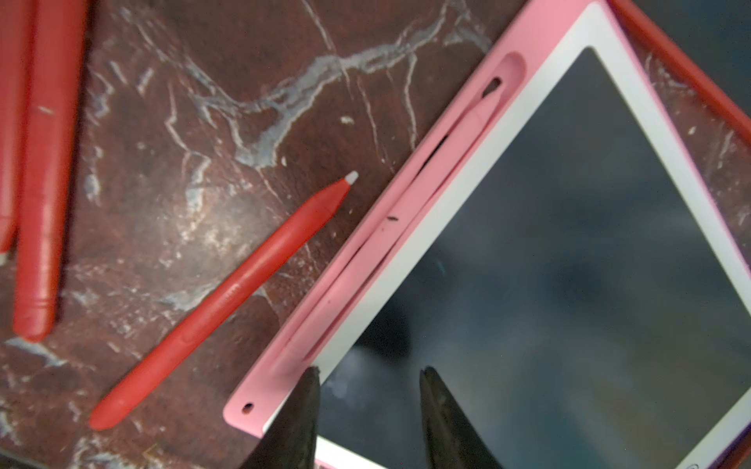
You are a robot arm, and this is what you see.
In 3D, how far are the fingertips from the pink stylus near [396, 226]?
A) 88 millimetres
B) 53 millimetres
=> B
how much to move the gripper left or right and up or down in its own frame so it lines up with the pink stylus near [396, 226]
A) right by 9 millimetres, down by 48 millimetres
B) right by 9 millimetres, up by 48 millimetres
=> B
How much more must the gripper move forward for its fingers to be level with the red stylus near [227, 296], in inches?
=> 0.2 inches.
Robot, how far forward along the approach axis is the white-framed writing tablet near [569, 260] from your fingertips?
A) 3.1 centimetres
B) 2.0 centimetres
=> A
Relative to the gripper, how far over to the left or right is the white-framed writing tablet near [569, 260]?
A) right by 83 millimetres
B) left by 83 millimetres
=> A
